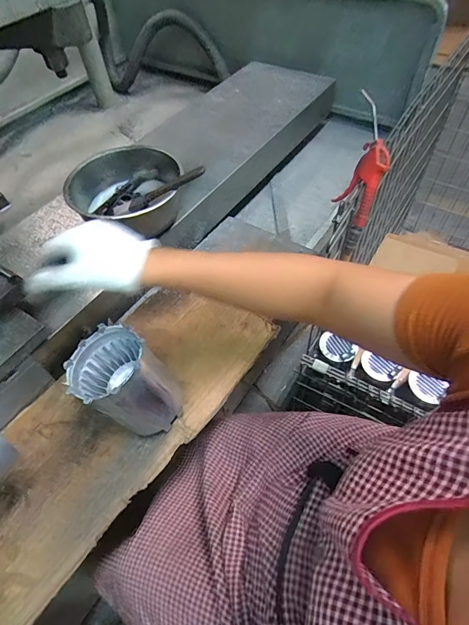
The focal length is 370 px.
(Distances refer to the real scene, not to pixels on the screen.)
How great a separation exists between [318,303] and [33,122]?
45.51 inches

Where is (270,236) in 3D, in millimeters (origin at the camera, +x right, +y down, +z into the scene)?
(67, -141, 680)

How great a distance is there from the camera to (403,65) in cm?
83.2

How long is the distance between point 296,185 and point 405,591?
0.786 m

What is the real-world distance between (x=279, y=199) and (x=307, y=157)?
0.532 feet

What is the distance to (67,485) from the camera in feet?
1.474

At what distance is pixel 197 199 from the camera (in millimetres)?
664

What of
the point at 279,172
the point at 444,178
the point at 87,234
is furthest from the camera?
the point at 444,178

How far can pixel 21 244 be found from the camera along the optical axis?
25.08 inches

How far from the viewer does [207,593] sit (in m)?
0.481

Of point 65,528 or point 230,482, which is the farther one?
point 230,482

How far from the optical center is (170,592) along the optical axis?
1.690 ft

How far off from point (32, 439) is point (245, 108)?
77.8 cm

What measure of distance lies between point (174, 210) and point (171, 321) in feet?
0.656

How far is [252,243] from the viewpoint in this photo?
67.2 centimetres

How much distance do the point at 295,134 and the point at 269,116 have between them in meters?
0.071

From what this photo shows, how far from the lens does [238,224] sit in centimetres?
71.7

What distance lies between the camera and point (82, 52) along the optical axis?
1017mm

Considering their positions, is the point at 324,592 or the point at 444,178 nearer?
the point at 324,592

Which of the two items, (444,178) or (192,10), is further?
(444,178)

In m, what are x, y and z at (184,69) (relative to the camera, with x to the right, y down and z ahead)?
(-0.157, -0.762, 1.156)

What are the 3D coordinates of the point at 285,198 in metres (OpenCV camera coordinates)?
(0.115, -0.259, 0.837)

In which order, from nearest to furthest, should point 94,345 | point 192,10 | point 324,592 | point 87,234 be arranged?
1. point 324,592
2. point 87,234
3. point 94,345
4. point 192,10
